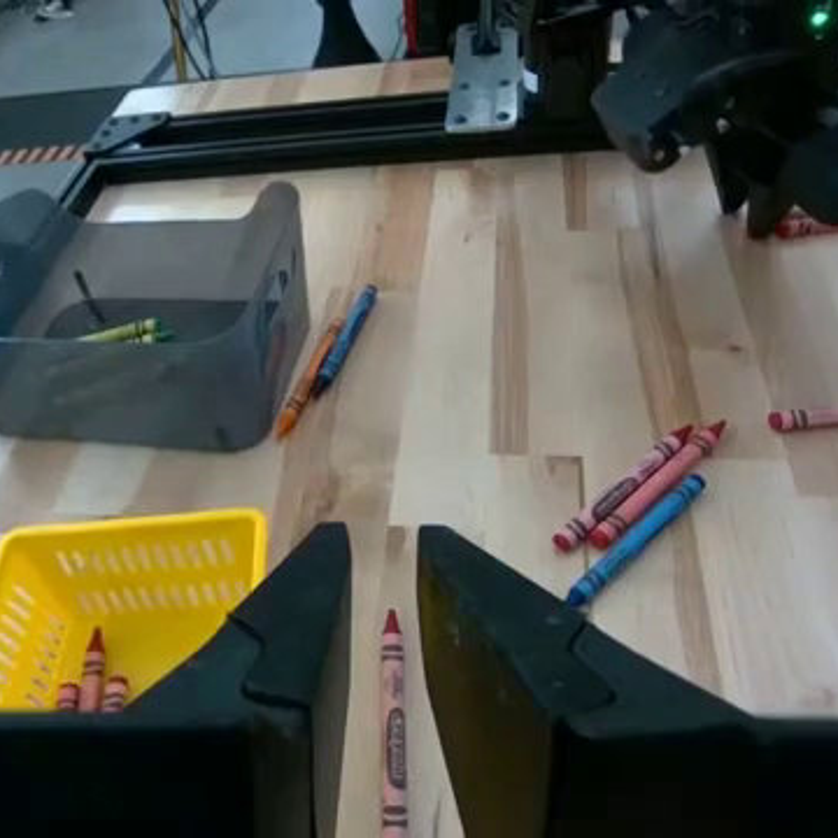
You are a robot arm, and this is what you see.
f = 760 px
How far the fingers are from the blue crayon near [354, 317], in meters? 0.341
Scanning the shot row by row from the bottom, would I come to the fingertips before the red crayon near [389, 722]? no
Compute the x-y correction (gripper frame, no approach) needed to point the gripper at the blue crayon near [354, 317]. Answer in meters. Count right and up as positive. [+0.011, -0.036]
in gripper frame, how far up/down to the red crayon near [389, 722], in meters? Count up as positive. -0.147
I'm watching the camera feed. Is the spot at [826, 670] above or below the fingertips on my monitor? below
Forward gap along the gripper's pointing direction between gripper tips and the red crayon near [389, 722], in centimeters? 13.2
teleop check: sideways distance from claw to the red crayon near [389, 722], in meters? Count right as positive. +0.017
